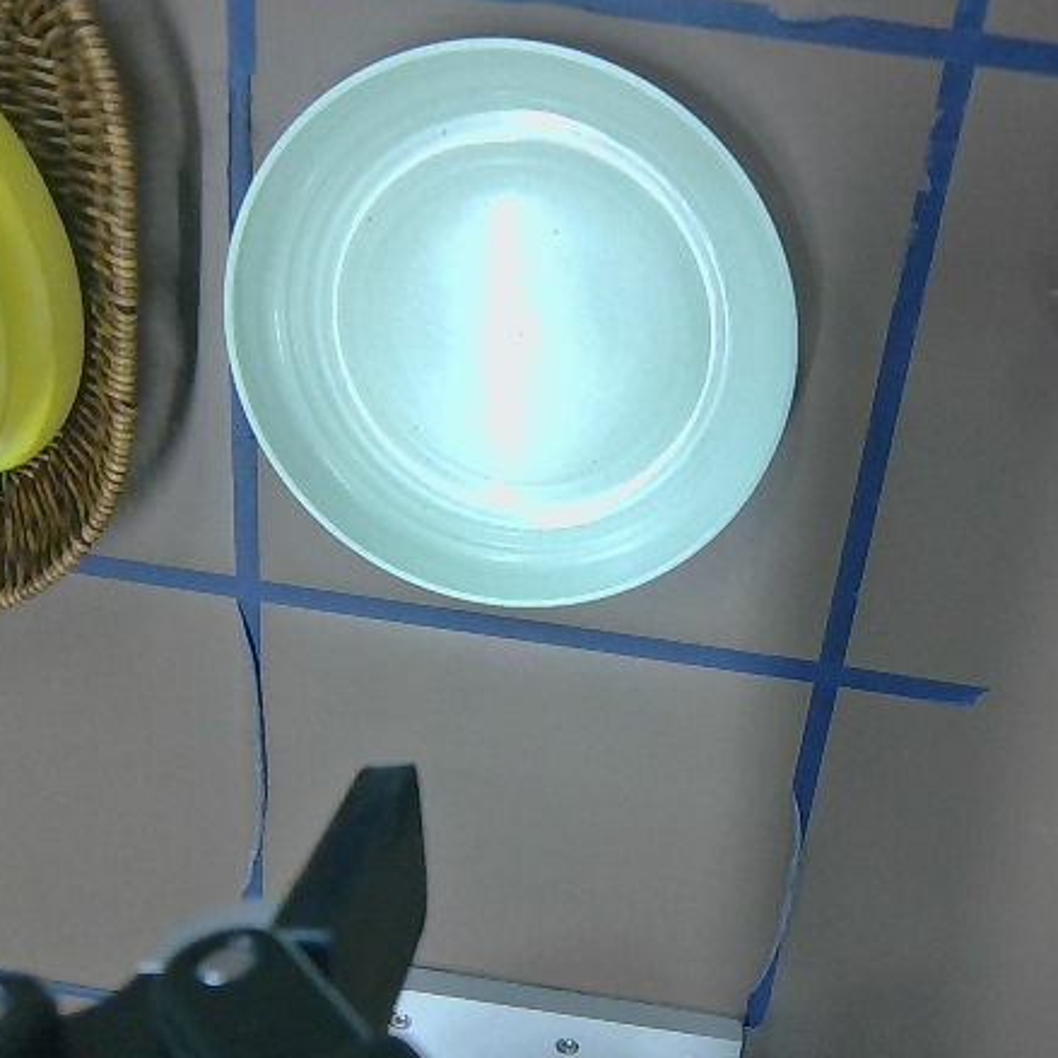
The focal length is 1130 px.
the plate at column 512, row 319 range from camera:
39.7 cm
the plate at column 512, row 319 width:
19.6 cm
